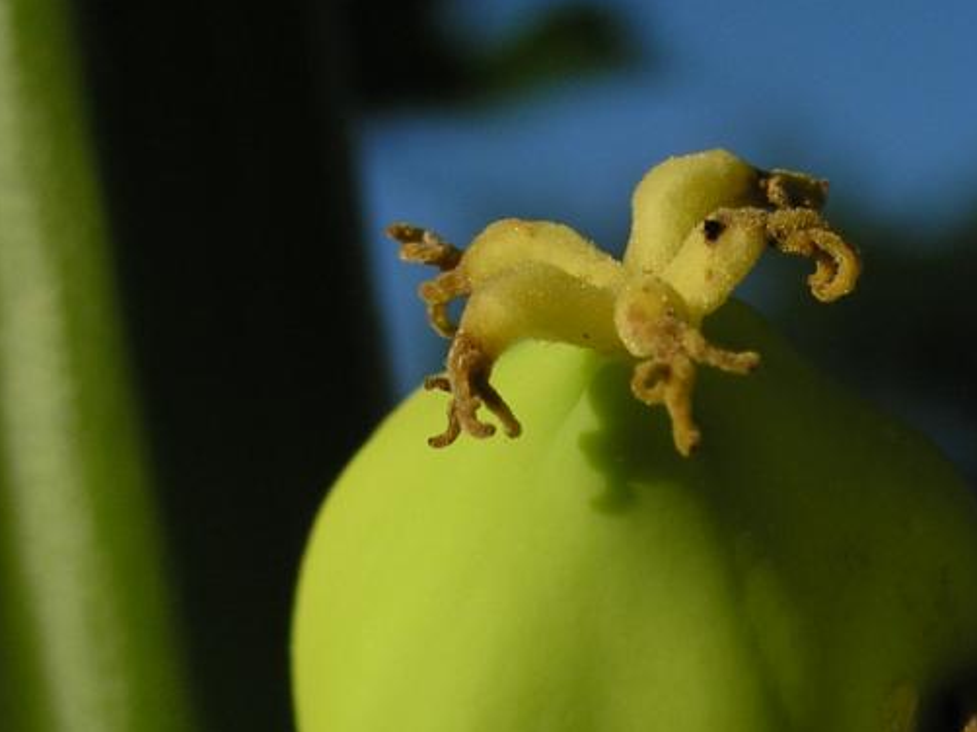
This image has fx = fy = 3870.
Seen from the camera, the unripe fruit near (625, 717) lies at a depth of 7.3 inches.
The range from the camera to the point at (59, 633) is 8.5 inches.
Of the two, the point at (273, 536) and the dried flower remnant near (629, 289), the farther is the point at (273, 536).
